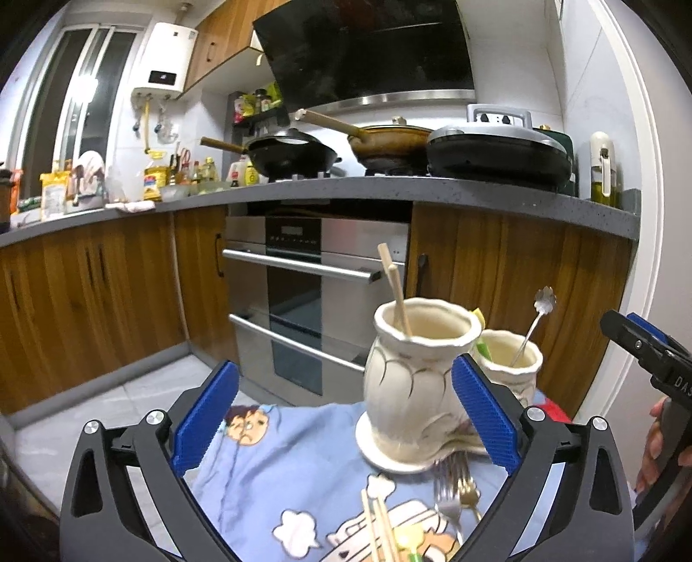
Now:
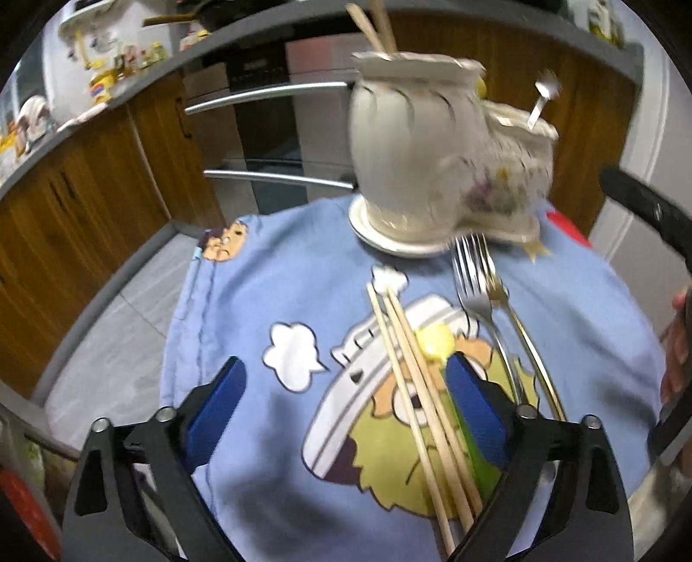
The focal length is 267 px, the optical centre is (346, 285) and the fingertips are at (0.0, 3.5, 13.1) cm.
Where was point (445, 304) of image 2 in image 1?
[423, 508]
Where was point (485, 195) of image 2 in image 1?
[468, 427]
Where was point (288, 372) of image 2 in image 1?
[292, 544]
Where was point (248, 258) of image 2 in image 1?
[268, 453]
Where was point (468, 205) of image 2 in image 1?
[453, 434]
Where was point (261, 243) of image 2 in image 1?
[279, 442]
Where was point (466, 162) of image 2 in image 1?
[451, 415]
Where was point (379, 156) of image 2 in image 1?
[383, 409]
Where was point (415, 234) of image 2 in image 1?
[406, 457]
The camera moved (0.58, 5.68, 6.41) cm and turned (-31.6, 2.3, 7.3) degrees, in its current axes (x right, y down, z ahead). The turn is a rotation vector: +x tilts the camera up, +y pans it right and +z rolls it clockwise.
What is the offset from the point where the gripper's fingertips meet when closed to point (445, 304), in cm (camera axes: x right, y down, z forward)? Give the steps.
Match in image 1: (423, 508)
Lens distortion: too large to triangulate
Depth by eye ≈ 18.2 cm
Right of the camera ≈ 7.1 cm
Down from the camera ≈ 1.4 cm
From the fingertips = (right, down, depth) - fingertips = (7.1, 1.4, 18.2) - (0.0, 3.5, 13.1) = (7.1, -2.1, 5.1) cm
If I closed now, would that point be between the fingertips? no
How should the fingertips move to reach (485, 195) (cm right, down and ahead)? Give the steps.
Match in image 1: (468, 427)
Lens distortion: too large to triangulate
Depth by eye ≈ 16.8 cm
Right of the camera ≈ 10.2 cm
Down from the camera ≈ -6.6 cm
From the fingertips = (right, down, depth) - fingertips = (10.2, -6.6, 16.8) - (0.0, 3.5, 13.1) = (10.2, -10.1, 3.7) cm
If I closed now, would that point be between the fingertips? no
